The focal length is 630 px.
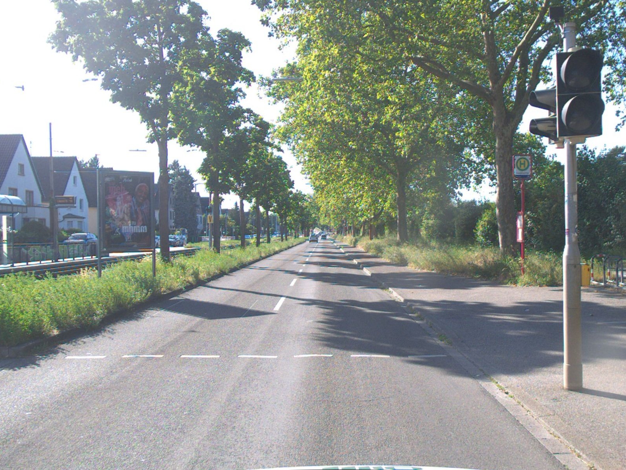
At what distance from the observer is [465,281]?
17.7m

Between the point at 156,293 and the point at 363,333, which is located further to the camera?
the point at 156,293

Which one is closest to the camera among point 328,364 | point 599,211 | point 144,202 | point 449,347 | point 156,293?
point 328,364

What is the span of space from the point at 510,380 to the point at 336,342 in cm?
298

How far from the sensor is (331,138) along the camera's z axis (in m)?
33.0

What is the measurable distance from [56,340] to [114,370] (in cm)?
195

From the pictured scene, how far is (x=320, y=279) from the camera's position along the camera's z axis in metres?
21.3

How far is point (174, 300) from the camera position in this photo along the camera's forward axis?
14.6 metres

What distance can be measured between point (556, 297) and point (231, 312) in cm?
660

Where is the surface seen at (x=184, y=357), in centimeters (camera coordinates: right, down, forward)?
(-159, 145, 795)

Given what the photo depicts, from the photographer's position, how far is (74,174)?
258ft

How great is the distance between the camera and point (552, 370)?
6.76 metres

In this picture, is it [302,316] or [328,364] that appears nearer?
[328,364]

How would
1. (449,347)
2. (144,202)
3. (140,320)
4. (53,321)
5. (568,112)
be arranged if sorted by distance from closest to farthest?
(568,112) < (449,347) < (53,321) < (140,320) < (144,202)

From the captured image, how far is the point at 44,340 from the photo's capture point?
28.2 feet

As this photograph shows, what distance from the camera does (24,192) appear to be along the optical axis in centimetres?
6554

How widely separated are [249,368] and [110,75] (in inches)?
528

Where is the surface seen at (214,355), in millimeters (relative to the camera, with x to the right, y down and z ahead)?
(-1235, 1447, 8012)

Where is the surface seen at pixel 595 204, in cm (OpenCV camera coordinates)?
(1070, -110, 2350)

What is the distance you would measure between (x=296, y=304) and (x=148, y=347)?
18.0 feet

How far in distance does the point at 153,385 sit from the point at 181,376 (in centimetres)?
47

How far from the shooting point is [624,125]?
65.6ft

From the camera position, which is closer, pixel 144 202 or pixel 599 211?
pixel 144 202
